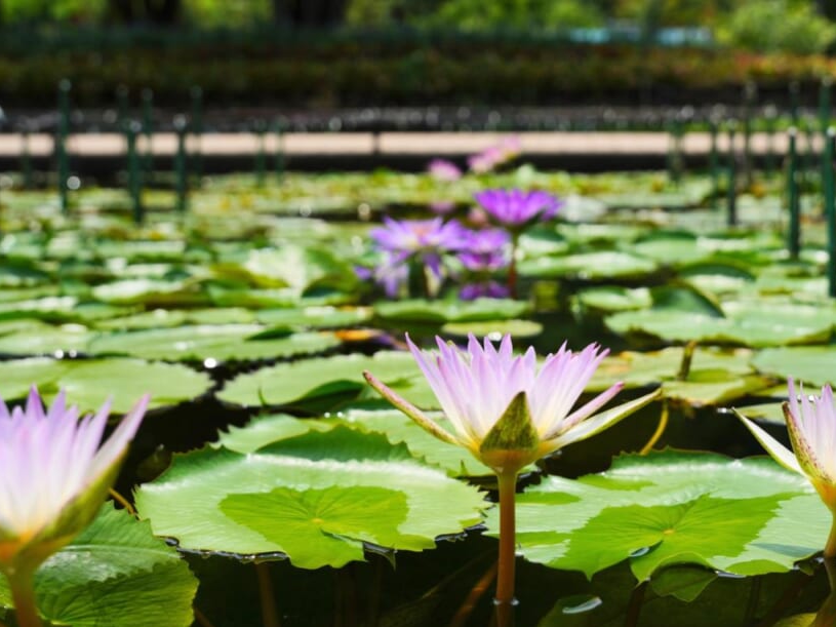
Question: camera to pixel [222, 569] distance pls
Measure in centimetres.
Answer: roughly 101.9 cm

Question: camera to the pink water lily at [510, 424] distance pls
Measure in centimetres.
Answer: roughly 87.3 cm

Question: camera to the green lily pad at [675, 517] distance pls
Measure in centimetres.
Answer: roughly 105.1 cm

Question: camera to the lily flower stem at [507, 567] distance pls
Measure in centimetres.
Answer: roughly 93.6 cm

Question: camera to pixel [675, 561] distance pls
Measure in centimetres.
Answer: roughly 99.6 cm

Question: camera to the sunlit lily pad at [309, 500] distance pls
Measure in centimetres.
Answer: roughly 108.6 cm

